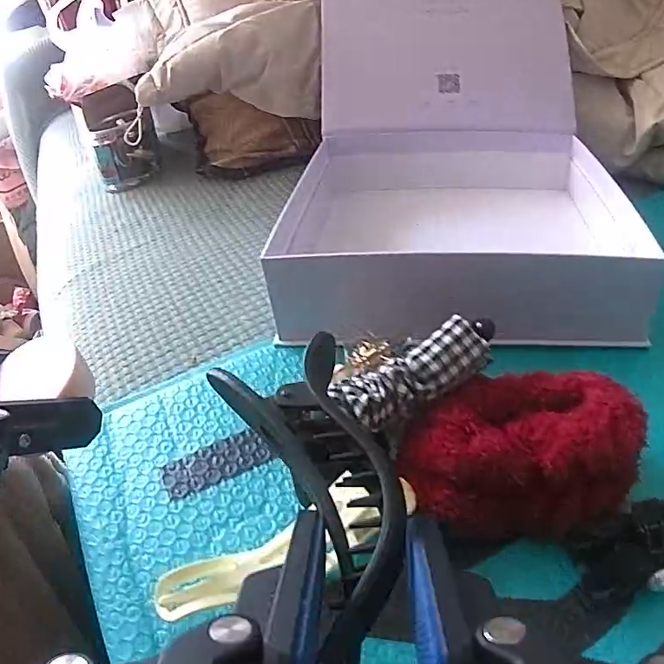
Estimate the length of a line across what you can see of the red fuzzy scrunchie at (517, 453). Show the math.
Real span ≈ 7.0 cm
Opposite edges: (520, 374), (524, 536)
Span in pixels = sqrt((524 - 520)^2 + (536 - 374)^2) = 162 px
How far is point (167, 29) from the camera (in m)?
0.502
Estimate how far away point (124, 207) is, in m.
0.516
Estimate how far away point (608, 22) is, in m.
0.412
